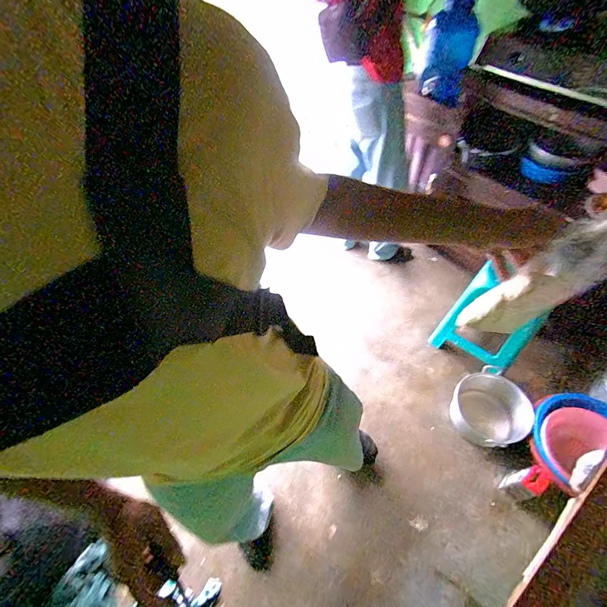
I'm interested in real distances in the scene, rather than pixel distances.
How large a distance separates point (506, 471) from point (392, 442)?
0.396 meters

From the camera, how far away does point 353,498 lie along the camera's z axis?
117.4 cm

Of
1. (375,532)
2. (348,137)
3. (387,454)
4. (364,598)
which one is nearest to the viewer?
(364,598)

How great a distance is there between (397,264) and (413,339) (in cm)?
45.1

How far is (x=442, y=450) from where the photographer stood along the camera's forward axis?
1227 mm

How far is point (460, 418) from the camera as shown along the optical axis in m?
1.258

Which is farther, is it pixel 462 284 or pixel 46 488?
pixel 462 284

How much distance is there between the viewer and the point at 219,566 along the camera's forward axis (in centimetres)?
106.9

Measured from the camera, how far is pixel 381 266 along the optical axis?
1.769m

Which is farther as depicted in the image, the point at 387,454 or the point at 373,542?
the point at 387,454

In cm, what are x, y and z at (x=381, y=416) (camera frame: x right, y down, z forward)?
(31.9, 46.3, 132.2)

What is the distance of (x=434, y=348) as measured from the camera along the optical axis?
4.837 ft

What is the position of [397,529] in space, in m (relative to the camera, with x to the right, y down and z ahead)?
(0.325, 0.786, 1.122)

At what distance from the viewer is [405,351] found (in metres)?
1.481

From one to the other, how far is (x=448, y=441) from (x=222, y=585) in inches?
36.34

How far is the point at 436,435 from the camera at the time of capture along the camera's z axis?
125.3 centimetres

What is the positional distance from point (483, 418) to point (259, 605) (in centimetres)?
99.3

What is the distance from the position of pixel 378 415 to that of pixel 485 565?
552mm

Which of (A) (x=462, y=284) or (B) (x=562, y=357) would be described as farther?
(A) (x=462, y=284)

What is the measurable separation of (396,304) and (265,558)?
1.188m

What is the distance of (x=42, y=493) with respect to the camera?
0.424 m

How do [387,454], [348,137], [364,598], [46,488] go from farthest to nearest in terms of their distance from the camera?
[348,137], [387,454], [364,598], [46,488]

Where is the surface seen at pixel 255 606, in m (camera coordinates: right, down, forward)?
(-0.152, 0.957, 1.018)
